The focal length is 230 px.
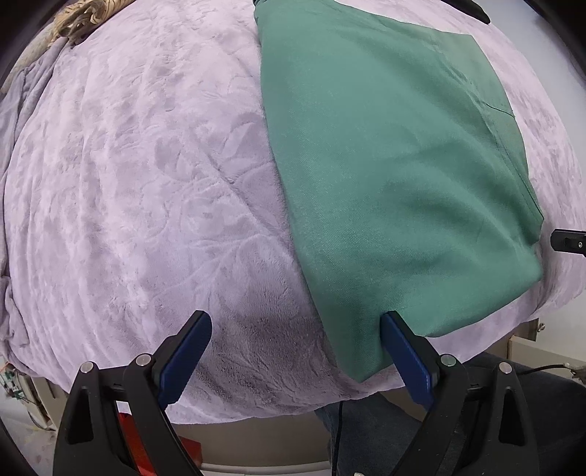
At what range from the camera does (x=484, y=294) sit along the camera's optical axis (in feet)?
0.37

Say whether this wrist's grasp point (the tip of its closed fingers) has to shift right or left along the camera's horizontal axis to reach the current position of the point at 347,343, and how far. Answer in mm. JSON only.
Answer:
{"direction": "right", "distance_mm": 29}

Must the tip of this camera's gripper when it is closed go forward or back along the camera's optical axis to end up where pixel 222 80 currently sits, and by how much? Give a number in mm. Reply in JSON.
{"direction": "forward", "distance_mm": 32}

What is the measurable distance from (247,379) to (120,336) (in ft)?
0.36

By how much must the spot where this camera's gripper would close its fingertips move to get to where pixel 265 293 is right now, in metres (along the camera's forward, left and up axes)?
(0.007, 0.018, 0.007)

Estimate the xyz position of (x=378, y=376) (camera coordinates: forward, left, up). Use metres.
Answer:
(0.144, -0.064, -0.098)

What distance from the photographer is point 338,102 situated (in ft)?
0.36

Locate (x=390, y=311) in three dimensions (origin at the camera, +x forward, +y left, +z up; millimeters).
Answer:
(107, -50, -33)

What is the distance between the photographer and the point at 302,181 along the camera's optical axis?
0.12m

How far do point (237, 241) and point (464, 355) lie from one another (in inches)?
8.55

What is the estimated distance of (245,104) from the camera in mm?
159

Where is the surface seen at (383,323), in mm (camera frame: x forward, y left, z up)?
(107, -46, -40)

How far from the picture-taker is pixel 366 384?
0.483 ft

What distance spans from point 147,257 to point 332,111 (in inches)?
6.15

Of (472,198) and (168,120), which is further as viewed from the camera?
(168,120)

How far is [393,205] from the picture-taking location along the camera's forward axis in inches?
4.40

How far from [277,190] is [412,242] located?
0.306ft

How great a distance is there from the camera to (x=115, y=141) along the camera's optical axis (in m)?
0.15

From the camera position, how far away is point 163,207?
141 mm

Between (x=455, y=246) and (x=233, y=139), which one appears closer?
(x=455, y=246)

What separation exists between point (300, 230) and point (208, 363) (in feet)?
0.36

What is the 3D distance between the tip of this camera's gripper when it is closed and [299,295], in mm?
15

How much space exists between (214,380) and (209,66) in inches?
11.38

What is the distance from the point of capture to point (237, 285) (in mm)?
134
